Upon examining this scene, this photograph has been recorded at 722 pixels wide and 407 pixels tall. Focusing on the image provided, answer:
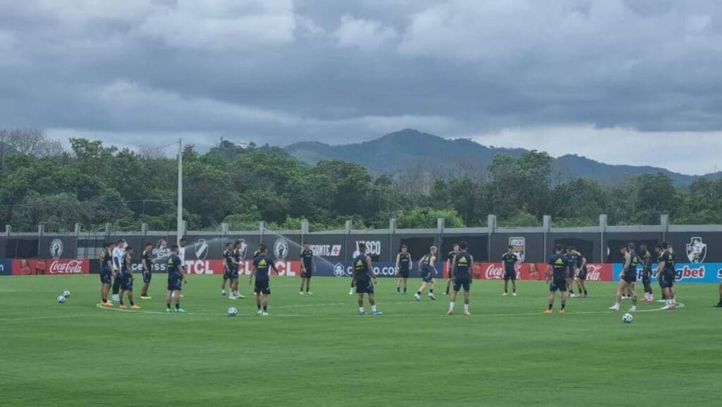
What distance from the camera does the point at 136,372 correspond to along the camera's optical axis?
17.2 m

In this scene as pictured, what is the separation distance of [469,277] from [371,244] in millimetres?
43087

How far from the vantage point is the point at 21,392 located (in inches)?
584

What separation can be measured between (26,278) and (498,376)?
190 feet

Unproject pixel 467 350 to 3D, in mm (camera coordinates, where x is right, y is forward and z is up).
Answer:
(2051, 20188, -2848)

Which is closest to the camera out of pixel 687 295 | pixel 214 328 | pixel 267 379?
pixel 267 379

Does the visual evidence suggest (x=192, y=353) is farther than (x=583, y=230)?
No

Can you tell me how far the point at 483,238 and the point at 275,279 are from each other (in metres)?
14.0

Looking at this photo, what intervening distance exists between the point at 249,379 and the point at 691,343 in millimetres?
10009

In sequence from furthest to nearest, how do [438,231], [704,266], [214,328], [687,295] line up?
[438,231] → [704,266] → [687,295] → [214,328]

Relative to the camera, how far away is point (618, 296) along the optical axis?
31.7 metres

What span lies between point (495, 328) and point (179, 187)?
4261 cm

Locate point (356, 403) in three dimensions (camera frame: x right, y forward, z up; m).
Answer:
(-0.06, 13.90, -2.65)

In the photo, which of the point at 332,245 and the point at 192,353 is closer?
the point at 192,353

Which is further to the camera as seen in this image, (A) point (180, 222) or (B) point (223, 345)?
(A) point (180, 222)

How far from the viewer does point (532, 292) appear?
4512 cm

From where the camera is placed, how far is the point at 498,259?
66688 mm

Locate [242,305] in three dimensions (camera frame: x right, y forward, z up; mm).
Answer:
(-4073, 35812, -3481)

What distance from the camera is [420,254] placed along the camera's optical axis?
7112 cm

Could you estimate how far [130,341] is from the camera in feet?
73.5

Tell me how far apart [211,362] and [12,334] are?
26.6 ft

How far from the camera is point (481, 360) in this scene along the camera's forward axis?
1866 cm

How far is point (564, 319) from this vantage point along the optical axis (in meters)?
28.1
